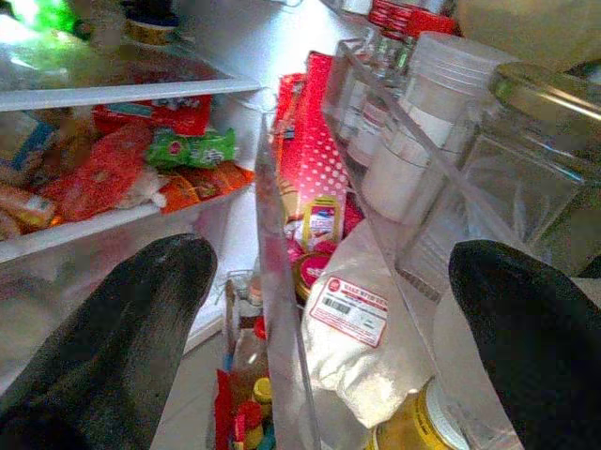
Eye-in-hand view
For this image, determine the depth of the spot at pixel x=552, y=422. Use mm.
about 66 mm
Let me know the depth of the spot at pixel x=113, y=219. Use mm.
about 583 mm
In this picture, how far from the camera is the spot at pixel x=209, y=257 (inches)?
about 4.0 in
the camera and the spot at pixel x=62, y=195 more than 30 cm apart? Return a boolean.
true
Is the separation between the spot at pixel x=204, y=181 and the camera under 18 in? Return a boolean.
false
